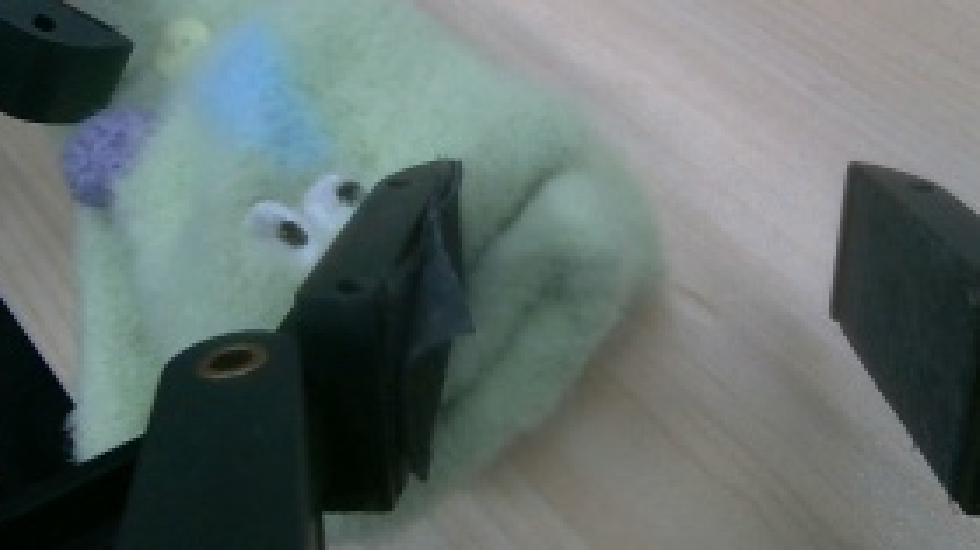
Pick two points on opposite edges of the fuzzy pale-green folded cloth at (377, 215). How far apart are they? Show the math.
True span: about 10.1 cm
Edge pixels: (62, 164), (663, 262)
Span in pixels = sqrt((663 - 62)^2 + (262 - 164)^2) = 609 px
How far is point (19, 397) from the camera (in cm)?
22.1
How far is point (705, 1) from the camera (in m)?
0.161
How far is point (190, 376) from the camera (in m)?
0.061
